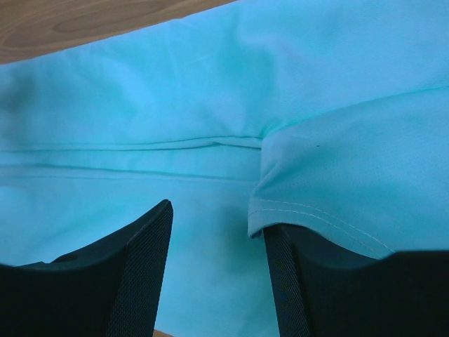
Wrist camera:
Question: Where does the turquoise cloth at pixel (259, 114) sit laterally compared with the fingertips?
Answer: 1.0 inches to the right

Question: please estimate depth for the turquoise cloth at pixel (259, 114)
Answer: 6.4 inches

